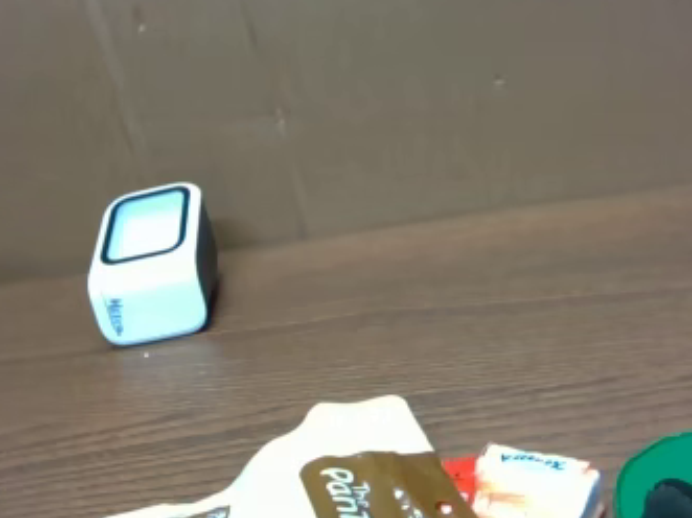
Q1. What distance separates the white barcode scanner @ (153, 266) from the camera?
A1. About 507mm.

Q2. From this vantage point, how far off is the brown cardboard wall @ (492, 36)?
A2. About 541mm.

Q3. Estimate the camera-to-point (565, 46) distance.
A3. About 537mm.

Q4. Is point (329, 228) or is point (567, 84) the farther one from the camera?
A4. Point (329, 228).

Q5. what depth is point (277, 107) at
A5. About 595mm.

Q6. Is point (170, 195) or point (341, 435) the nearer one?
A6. Point (341, 435).

